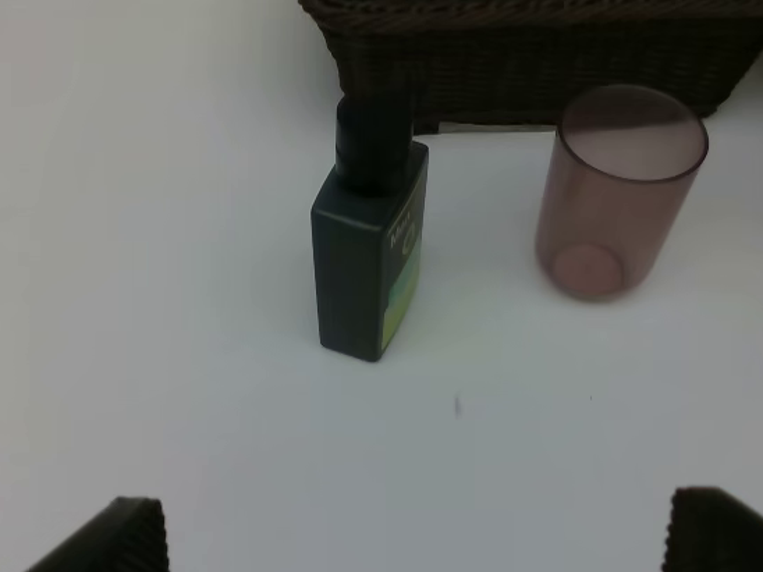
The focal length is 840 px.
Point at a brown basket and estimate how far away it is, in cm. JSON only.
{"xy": [492, 48], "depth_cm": 46.9}
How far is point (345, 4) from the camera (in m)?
0.44
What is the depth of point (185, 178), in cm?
50.2
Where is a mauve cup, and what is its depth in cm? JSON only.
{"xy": [631, 145], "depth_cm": 41.4}
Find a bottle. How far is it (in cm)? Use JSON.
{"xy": [372, 198], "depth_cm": 34.7}
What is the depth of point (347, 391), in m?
0.41
